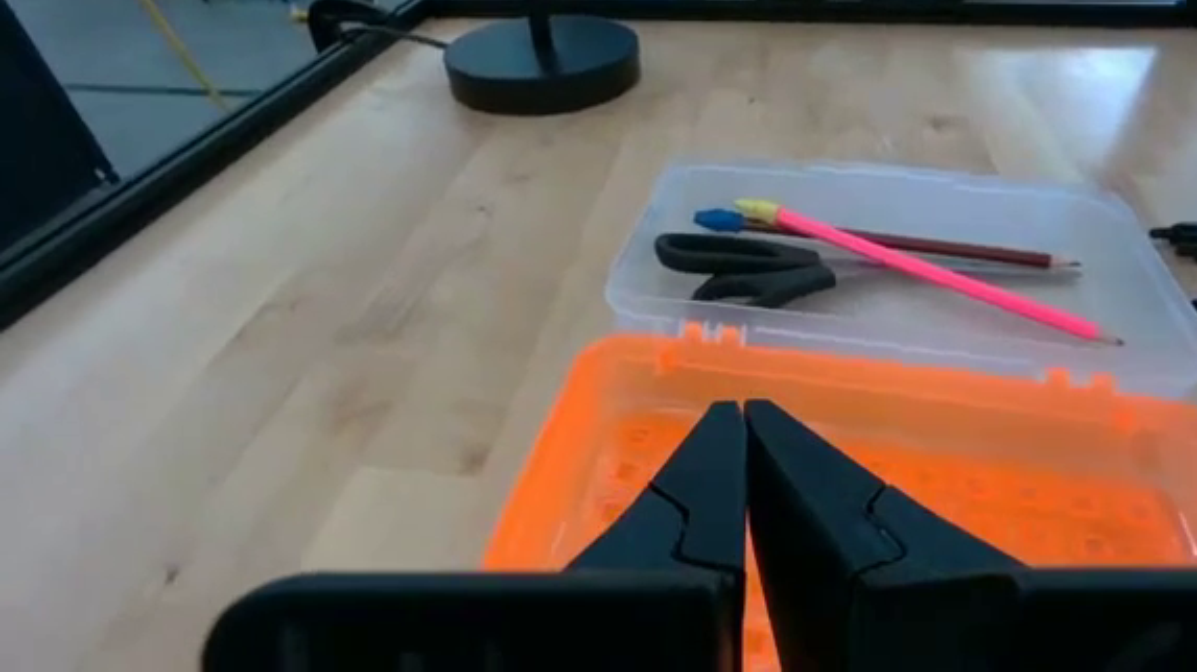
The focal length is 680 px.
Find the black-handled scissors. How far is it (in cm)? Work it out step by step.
Location: (767, 274)
Edges: (661, 261), (835, 282)
Size in pixels = √((835 − 661)² + (282 − 261)²) = 175 px
Physical size ≈ 7.9 cm
Distance = focal length × physical size ÷ size in pixels = 680 × 7.9 ÷ 175 = 30.7 cm
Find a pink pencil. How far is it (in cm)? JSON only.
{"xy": [763, 211], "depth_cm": 33.1}
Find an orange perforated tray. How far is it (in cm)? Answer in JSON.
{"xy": [1089, 474], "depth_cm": 22.7}
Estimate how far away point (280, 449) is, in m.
0.26
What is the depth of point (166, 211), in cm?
39.7
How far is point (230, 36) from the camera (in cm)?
321.4
